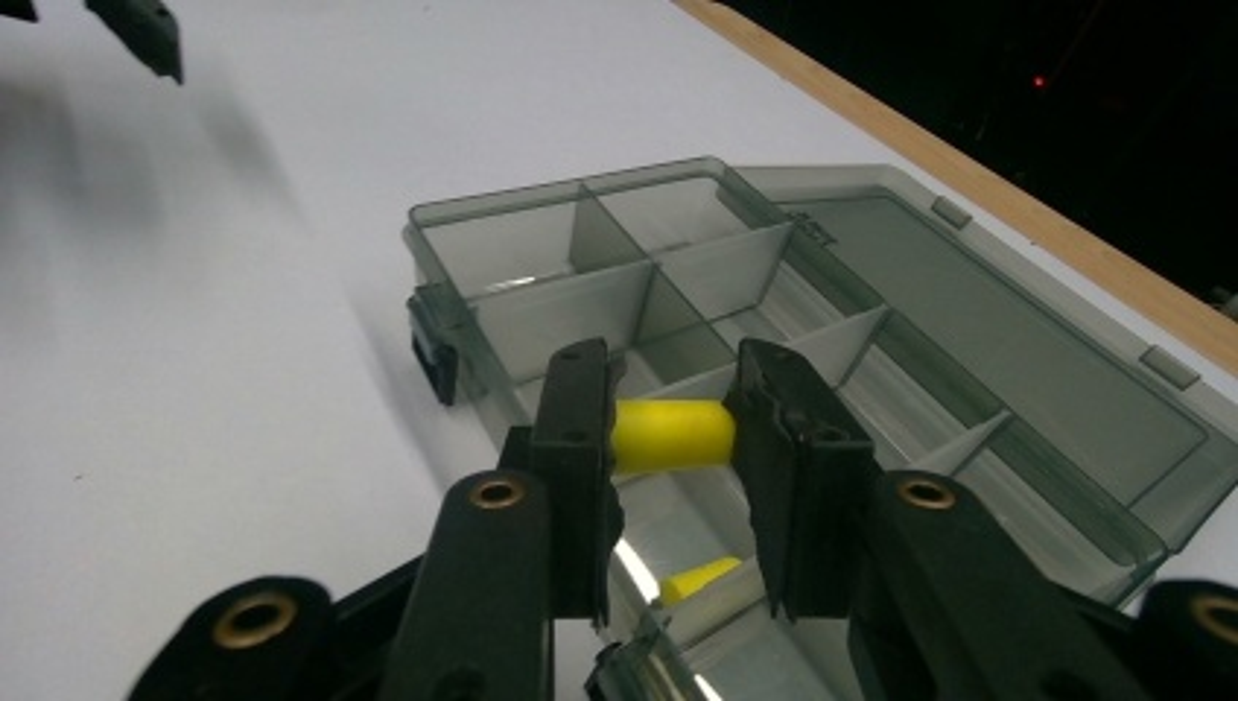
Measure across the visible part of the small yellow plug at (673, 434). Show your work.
True size ~ 1.1 cm
Edge pixels: (673, 401), (673, 468)
Apparent size = 468 - 401 = 67 px
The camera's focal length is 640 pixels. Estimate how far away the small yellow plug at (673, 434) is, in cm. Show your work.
Depth = focal length * true size / apparent size = 640 * 1.1 / 67 = 10.5 cm
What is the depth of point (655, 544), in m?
0.182
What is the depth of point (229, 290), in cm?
22.4
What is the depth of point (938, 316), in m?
0.277
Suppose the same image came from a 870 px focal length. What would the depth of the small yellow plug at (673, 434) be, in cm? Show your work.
Depth = focal length * true size / apparent size = 870 * 1.1 / 67 = 14.3 cm
